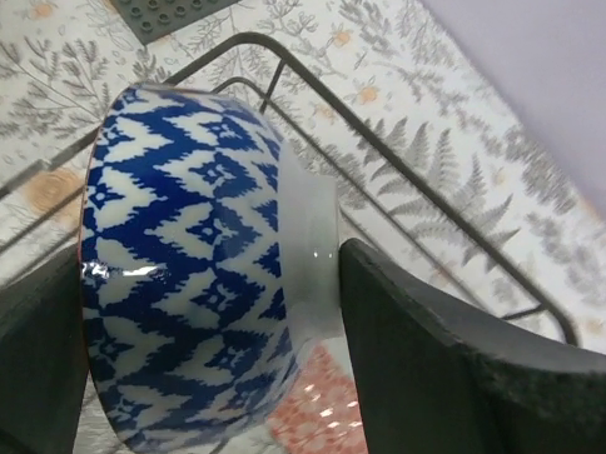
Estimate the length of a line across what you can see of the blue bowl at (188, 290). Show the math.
Real size ≈ 8.9 cm
Opposite edges: (202, 92), (217, 441)
Size in the image = sqrt((217 - 202)^2 + (441 - 92)^2) = 349 px
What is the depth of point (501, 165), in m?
0.443
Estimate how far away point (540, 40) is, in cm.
41.8
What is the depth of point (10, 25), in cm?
42.2
